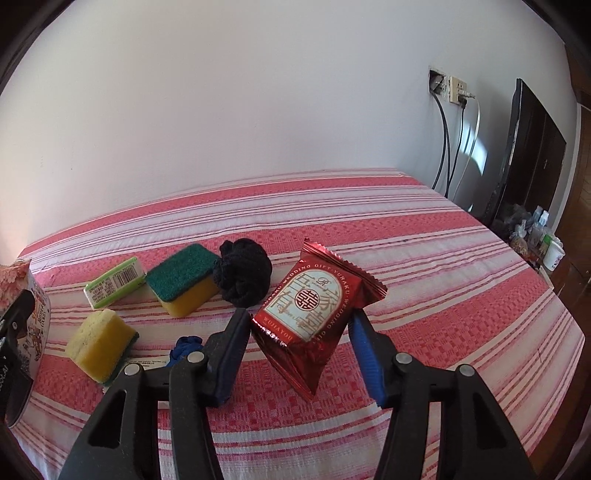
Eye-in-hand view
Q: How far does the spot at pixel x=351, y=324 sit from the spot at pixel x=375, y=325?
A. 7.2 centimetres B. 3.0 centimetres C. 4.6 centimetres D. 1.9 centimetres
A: A
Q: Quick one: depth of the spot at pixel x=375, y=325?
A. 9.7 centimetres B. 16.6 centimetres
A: B
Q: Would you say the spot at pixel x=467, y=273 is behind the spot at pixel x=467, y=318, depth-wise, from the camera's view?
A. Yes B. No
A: A
